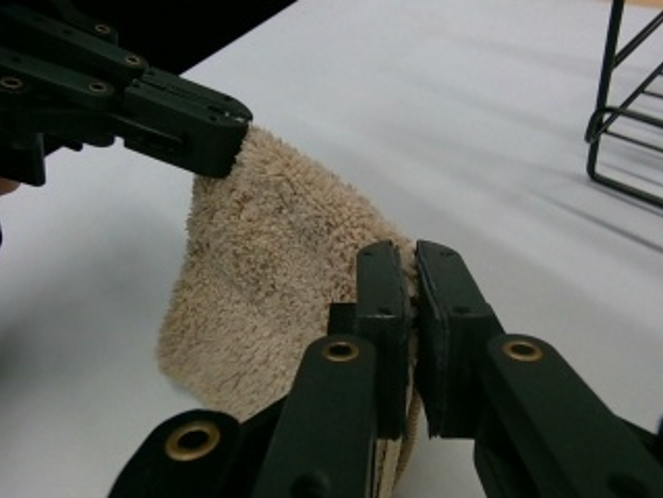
Of the spot at column 123, row 191 and the spot at column 473, row 326, the one with the larger depth is the spot at column 123, row 191.
The spot at column 448, row 231 has a depth from the camera of 0.240m.
Of the spot at column 572, row 198 and the spot at column 593, row 343, the one nearer the lens is the spot at column 593, row 343.
The camera is separated from the spot at column 69, row 119 by 0.145m.
Judging by eye, the spot at column 591, row 335 is 0.184m from the camera.
